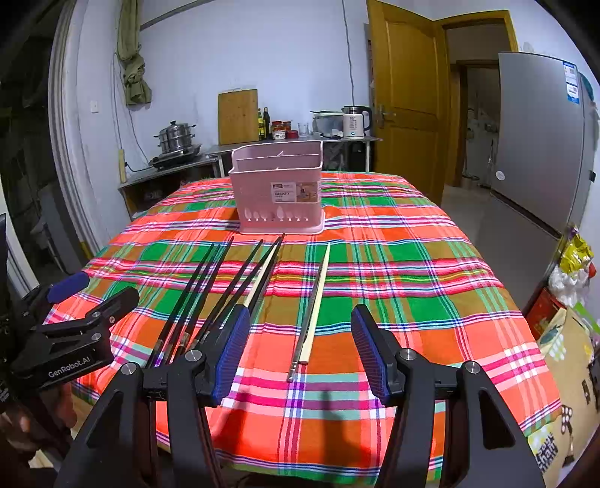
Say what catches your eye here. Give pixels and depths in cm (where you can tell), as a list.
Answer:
- refrigerator (539,138)
- kettle (354,122): 134.7 cm
- plaid cloth (394,262): 29.3 cm
- wooden door (404,94): 135.0 cm

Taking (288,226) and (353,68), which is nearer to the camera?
(288,226)

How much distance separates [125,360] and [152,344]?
0.041 meters

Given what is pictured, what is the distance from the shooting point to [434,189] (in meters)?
1.884

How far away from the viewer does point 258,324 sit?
229mm

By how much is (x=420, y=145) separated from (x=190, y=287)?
6.588 ft

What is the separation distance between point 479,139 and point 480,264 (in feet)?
12.682

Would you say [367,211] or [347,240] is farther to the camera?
[367,211]

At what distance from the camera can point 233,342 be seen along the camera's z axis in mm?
88

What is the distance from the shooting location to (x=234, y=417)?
14.3cm

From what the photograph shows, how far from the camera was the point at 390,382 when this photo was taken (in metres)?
0.065

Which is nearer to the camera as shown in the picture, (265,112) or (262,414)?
(262,414)

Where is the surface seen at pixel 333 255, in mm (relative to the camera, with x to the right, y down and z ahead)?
(49, 5, 322)

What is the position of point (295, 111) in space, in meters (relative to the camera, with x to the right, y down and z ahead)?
(-0.023, -1.132, 1.624)

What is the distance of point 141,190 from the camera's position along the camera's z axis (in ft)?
4.487

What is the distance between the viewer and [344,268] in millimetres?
296

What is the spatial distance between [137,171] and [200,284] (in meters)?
1.718

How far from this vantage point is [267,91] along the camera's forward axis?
149.8cm
